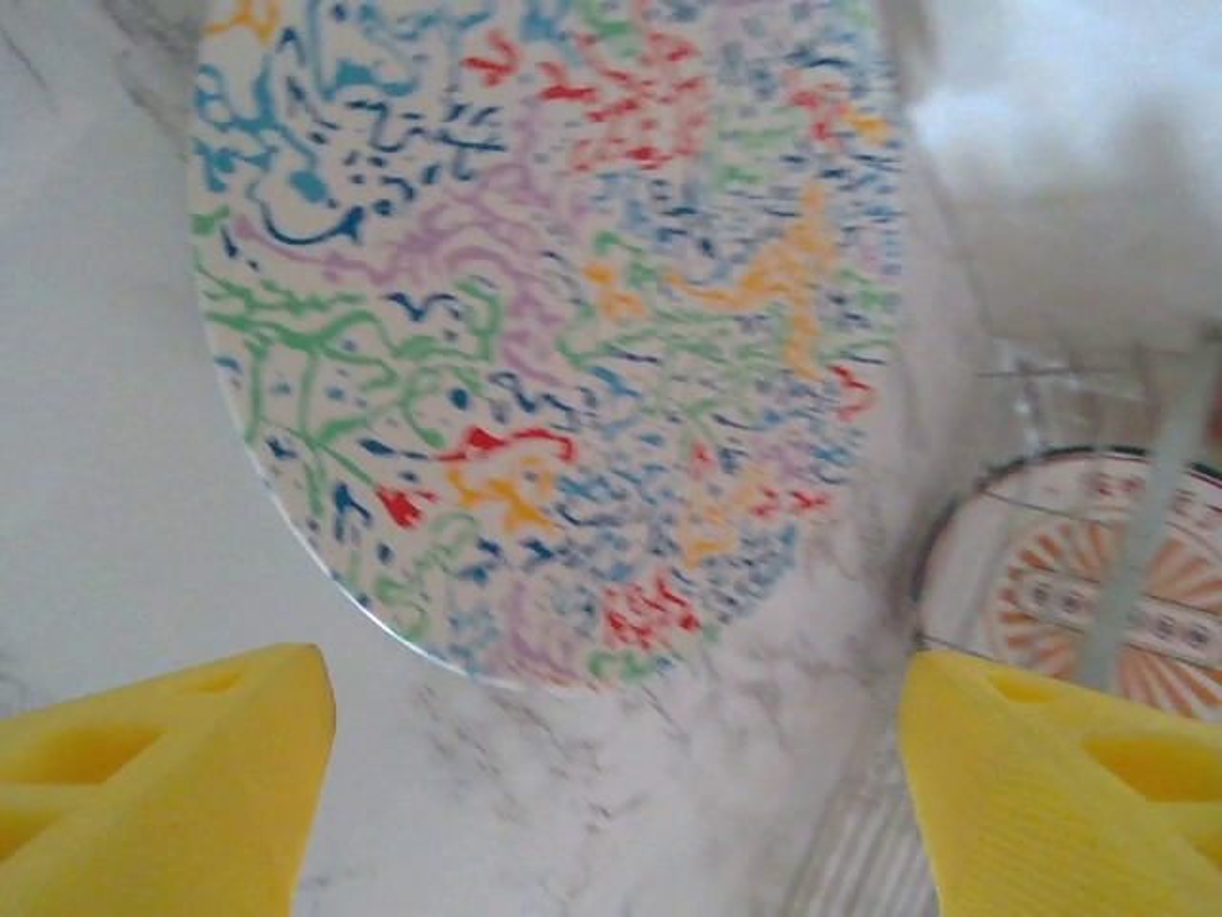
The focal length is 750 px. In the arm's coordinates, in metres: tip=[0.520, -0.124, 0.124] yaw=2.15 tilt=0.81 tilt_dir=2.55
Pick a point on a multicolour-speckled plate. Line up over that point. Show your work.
Multicolour-speckled plate: pixel (552, 325)
Going straight down, the gripper lands at: (320, 521)
Error right in the picture ≈ 0.067 m
Error up in the picture ≈ 0.039 m
Picture right, in the arm's axes = (cos(yaw), sin(yaw)) = (cos(2.15), sin(2.15)) = (-0.547, 0.837)
Picture up, in the arm's axes = (-sin(yaw), cos(yaw)) = (-0.837, -0.547)
Move = error right × picture right + error up × picture up = 0.067 × (-0.547, 0.837) + 0.039 × (-0.837, -0.547) = (-0.069, 0.035) m
Target = tip + move = (0.520, -0.124) + (-0.069, 0.035) = (0.451, -0.089) m
Length of the move = √((-0.069)² + 0.035²) = 0.077 m
Lined up before the move (within 0.02 m)? 0.077 ≥ 0.02, so no
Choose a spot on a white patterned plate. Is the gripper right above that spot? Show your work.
White patterned plate: pixel (1087, 574)
Going straight down, the gripper lands at: (320, 521)
Error right in the picture ≈ 0.343 m
Error up in the picture ≈ -0.087 m
Picture right, in the arm's axes = (cos(yaw), sin(yaw)) = (cos(2.15), sin(2.15)) = (-0.547, 0.837)
Picture up, in the arm's axes = (-sin(yaw), cos(yaw)) = (-0.837, -0.547)
Move = error right × picture right + error up × picture up = 0.343 × (-0.547, 0.837) + (-0.087) × (-0.837, -0.547) = (-0.115, 0.335) m
Target = tip + move = (0.520, -0.124) + (-0.115, 0.335) = (0.405, 0.211) m
Length of the move = √((-0.115)² + 0.335²) = 0.354 m
Lined up (within 0.02 m)? 0.354 ≥ 0.02, so no
